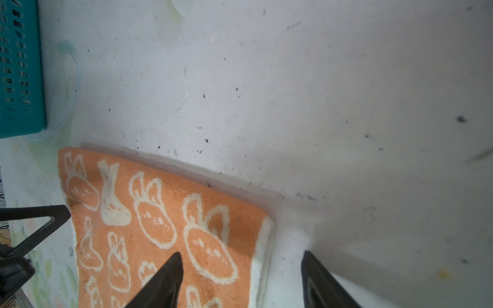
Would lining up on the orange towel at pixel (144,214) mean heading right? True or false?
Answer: false
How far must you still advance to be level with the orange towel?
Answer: 5.7 centimetres forward.
